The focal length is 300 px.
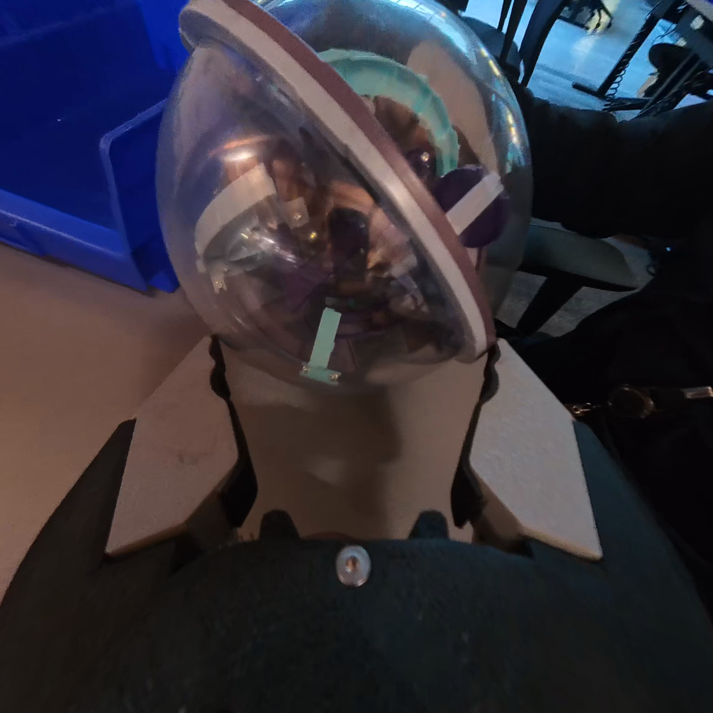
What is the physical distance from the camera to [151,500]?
0.06m

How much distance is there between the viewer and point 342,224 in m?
0.08

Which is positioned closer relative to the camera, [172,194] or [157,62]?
[172,194]

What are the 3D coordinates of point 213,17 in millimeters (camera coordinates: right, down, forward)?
(-31, -74, 65)

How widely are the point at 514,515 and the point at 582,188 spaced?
1.342 feet

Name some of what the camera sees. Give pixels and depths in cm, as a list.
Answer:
- blue bin [77, 154]: 24.9 cm
- tan table [69, 366]: 17.1 cm
- maze ball [339, 200]: 7.5 cm

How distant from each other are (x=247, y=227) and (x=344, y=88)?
0.04m

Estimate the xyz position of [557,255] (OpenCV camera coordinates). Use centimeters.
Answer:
(27.7, -13.9, 41.1)

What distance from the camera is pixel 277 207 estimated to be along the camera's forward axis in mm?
79

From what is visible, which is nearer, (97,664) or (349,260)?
(97,664)

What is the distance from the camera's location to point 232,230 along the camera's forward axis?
8.4cm

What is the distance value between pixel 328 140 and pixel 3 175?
0.31 metres

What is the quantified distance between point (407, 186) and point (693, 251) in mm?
362

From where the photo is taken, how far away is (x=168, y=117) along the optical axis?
0.09 metres

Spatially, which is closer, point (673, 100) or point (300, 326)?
point (300, 326)

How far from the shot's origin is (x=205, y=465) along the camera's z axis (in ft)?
0.23

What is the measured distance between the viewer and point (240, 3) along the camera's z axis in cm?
6.4

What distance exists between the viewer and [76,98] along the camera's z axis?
0.886ft
